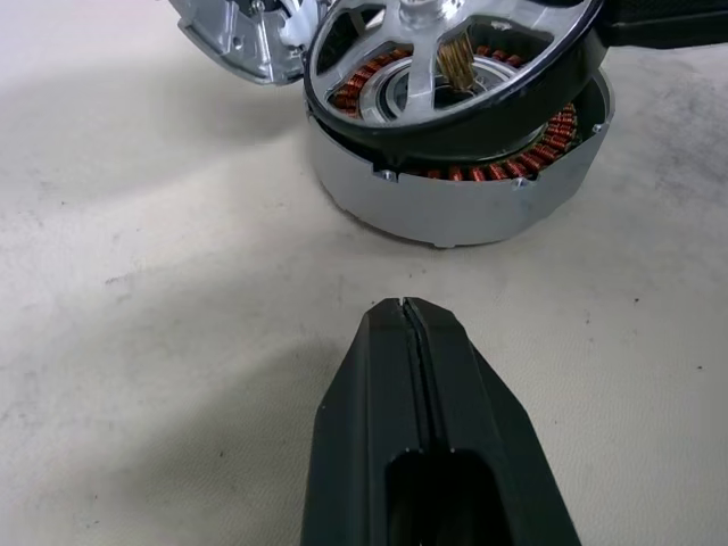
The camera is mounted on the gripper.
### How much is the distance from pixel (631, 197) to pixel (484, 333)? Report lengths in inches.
roughly 2.9 in

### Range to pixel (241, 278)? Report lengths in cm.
It's about 13.0 cm away.

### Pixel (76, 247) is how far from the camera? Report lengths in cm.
I'd estimate 14.0 cm.

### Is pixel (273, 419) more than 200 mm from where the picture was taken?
no

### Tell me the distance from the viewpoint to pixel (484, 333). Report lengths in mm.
I'd say 116 mm.

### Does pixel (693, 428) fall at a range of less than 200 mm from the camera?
yes

